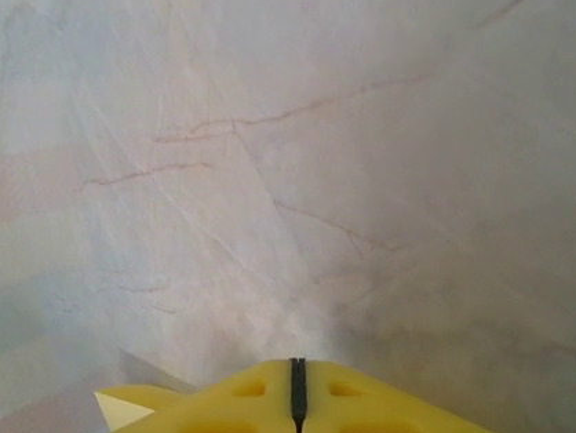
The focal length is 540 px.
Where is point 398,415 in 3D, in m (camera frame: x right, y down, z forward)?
(0.014, 0.026, 0.071)

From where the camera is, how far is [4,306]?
25.9 centimetres

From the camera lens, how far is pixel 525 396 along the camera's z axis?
0.08m

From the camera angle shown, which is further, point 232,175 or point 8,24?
point 8,24

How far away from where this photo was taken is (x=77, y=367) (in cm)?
20.7

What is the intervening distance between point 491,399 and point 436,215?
0.03 meters

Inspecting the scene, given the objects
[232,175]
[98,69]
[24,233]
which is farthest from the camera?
[24,233]

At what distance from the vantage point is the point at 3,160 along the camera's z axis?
0.21 m

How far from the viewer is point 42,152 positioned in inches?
6.96

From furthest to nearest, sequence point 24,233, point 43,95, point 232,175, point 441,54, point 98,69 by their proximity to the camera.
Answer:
point 24,233, point 43,95, point 98,69, point 232,175, point 441,54

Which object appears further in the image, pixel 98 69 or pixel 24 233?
pixel 24 233

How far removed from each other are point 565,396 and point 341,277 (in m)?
0.04

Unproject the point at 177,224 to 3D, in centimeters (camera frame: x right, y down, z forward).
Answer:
(-2.6, 0.2, 12.9)

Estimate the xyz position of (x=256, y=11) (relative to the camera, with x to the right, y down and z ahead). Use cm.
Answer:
(-0.5, -3.5, 9.2)

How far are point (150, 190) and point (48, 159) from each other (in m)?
0.06

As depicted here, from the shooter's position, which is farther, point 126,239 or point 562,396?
point 126,239

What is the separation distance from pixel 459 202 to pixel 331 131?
24 mm

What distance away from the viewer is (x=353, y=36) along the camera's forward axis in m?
0.08

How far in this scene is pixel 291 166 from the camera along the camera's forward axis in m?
0.10

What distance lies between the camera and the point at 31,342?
0.798 feet

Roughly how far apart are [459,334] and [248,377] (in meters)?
0.03

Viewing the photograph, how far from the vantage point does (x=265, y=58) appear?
94 millimetres
